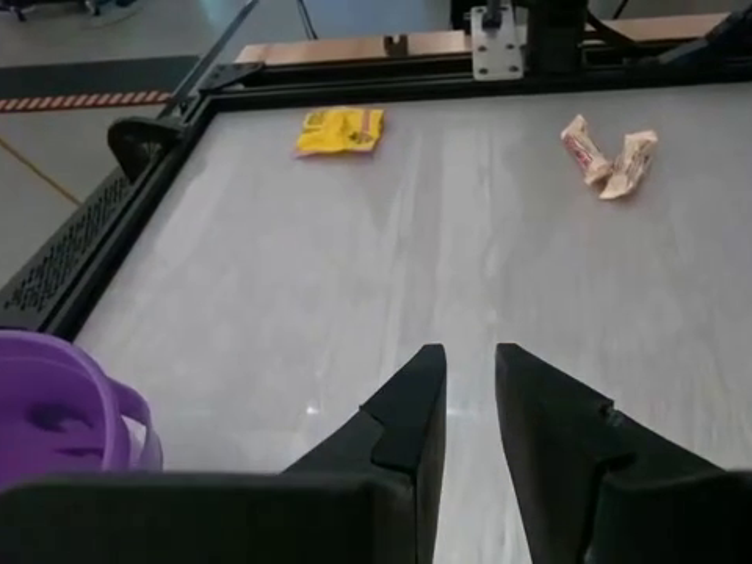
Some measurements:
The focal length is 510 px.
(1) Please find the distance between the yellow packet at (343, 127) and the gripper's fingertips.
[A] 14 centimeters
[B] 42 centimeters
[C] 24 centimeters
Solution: B
